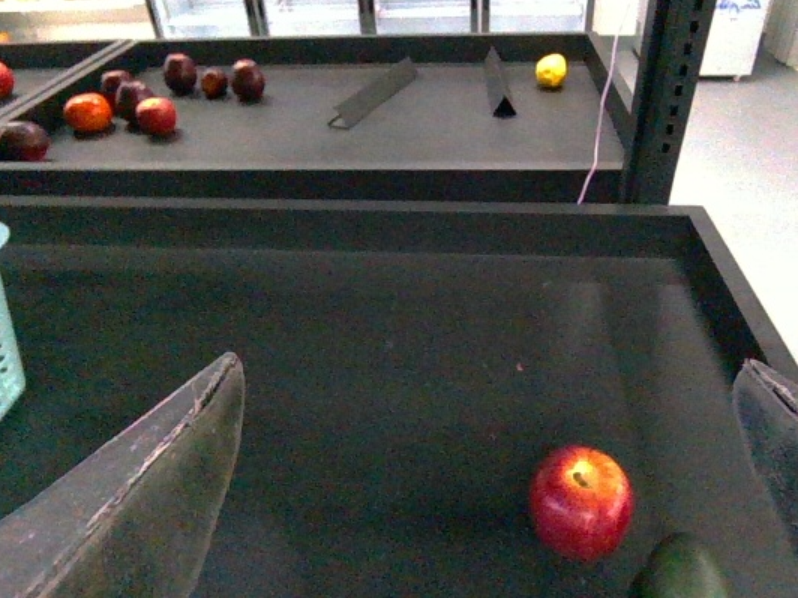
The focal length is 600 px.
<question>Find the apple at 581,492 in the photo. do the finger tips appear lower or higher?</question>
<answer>Higher.</answer>
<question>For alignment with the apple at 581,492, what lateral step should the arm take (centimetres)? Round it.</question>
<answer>10 cm right.</answer>
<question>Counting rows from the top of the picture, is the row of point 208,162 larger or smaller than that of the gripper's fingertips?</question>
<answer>Smaller.</answer>
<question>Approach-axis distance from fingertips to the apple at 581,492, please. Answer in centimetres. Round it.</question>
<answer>22 cm.</answer>
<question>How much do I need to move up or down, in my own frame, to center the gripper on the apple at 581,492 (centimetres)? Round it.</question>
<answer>31 cm down.</answer>
